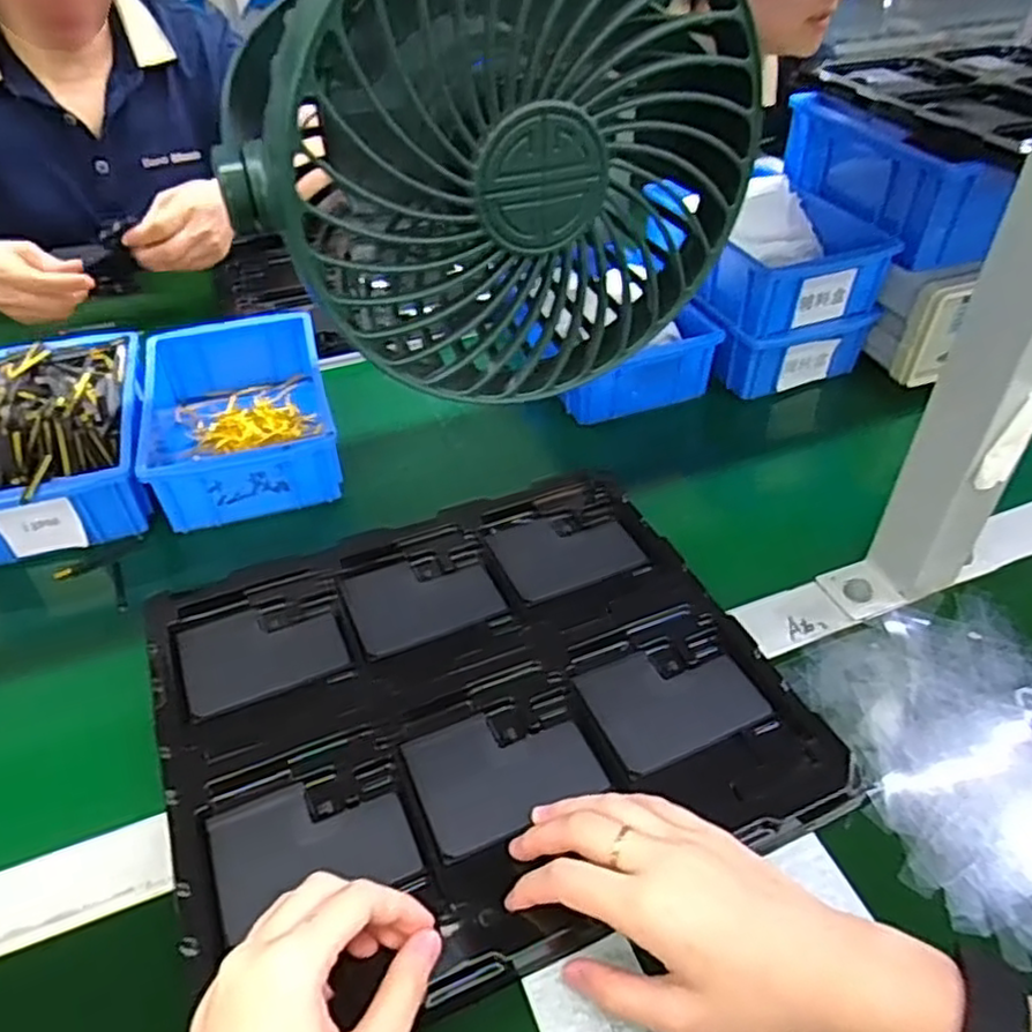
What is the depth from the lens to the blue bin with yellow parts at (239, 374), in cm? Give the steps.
Edges: (135, 469), (336, 429)
Physical size across the view ≈ 16.1 cm
Apparent size = √((336 − 135)² + (469 − 429)²) = 205 px
Focal length ≈ 780 px
Depth = focal length × physical size / apparent size = 780 × 16.1 / 205 = 61.3 cm
